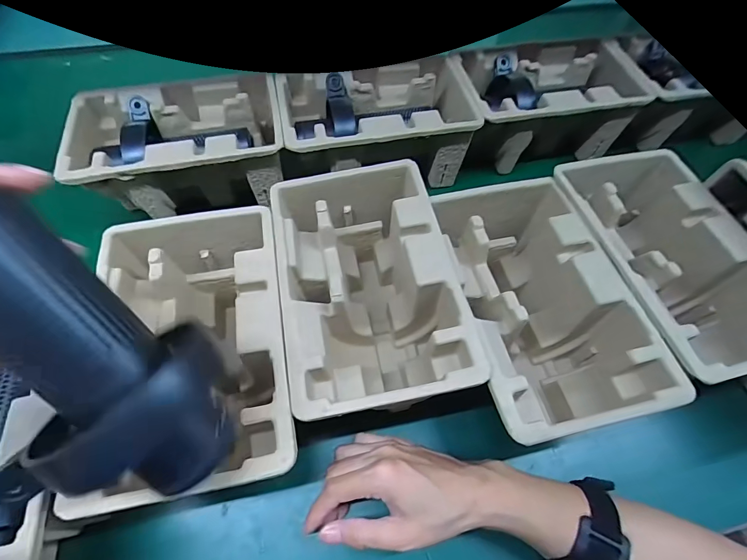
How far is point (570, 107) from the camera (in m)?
0.47
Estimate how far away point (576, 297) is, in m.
0.31
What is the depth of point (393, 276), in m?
0.31
